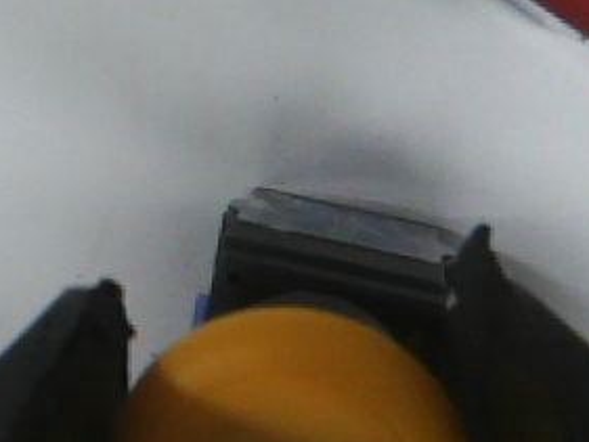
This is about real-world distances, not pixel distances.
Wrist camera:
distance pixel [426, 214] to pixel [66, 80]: 6.7 cm
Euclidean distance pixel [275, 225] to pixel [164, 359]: 4.5 cm
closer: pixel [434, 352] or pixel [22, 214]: Pixel [434, 352]
